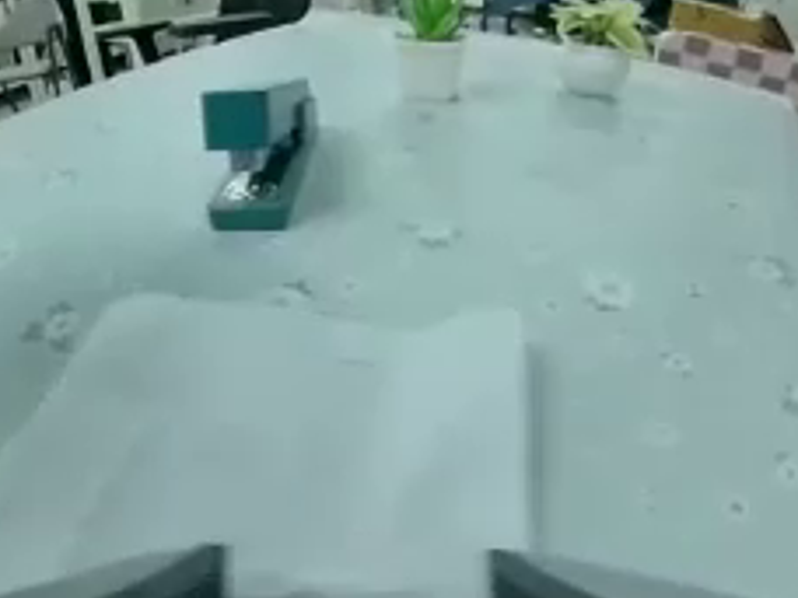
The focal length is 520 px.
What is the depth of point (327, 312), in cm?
19.2
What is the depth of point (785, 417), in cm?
14.2
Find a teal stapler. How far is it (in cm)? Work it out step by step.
Pixel: (264, 127)
Edge pixels: (260, 89), (260, 229)
Span in the image = 229 - 89 = 140 px
Actual span ~ 6.3 cm
Depth = focal length * actual span / span in the image = 520 * 6.3 / 140 = 23.4 cm
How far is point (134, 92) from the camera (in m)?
0.456
